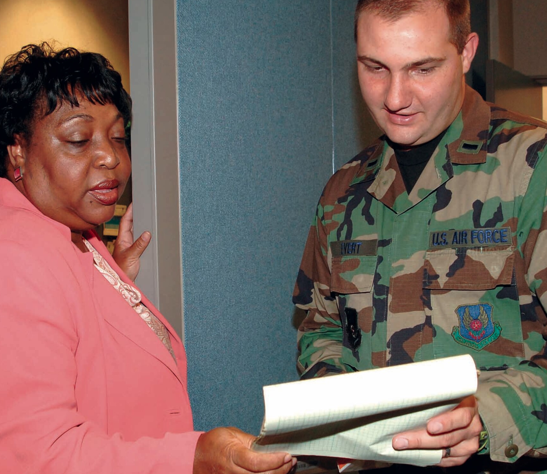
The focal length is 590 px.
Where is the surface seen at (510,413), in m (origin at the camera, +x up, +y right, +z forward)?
(-0.30, 0.41, 1.02)

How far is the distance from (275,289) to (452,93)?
89cm

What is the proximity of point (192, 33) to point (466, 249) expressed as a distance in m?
0.93

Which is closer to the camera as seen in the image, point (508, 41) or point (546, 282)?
point (546, 282)

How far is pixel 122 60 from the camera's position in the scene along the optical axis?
418cm

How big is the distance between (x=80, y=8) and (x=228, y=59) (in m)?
2.60

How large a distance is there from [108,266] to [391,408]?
0.74m

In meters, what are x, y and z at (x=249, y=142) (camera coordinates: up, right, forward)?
(0.29, -0.07, 1.79)

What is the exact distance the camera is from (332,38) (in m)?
2.16

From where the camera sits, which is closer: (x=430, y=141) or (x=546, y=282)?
(x=546, y=282)

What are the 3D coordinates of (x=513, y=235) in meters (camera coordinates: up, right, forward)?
(0.00, 0.47, 1.16)

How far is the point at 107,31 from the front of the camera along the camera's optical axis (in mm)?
4063

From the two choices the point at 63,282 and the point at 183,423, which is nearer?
the point at 63,282

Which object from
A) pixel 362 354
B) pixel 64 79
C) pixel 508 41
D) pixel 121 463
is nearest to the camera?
pixel 121 463

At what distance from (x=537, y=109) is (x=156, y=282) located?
13.3ft

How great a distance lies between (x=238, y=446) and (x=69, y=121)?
648 mm

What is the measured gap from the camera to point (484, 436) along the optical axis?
39.5 inches

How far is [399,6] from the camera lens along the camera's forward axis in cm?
116

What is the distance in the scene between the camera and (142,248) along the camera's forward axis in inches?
59.3

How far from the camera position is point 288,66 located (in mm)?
1946

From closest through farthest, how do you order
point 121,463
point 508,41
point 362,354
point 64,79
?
point 121,463, point 64,79, point 362,354, point 508,41

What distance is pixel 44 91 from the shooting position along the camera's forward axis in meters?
1.07

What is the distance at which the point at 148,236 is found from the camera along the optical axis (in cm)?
150
